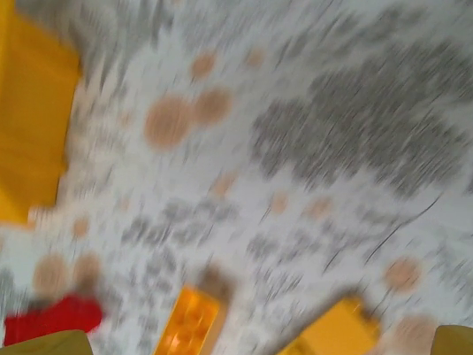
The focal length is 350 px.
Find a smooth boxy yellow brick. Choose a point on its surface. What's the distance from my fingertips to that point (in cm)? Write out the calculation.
Where the fingertips would meet: pixel (261, 343), depth ≈ 9.3 cm
Smooth boxy yellow brick: pixel (196, 320), depth ≈ 23.2 cm
Ahead = object depth - fingertip depth = 23.2 - 9.3 = 13.9 cm
Right of the fingertips ≈ -4.2 cm
Down from the fingertips ≈ 3.7 cm
Straight-line distance = √(ahead² + right² + down²) = √(13.9² + (-4.2)² + 3.7²) = 15.0 cm
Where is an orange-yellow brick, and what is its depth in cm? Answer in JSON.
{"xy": [339, 336], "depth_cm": 20.5}
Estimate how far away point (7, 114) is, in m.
0.257
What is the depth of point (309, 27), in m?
0.257
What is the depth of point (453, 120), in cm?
21.6
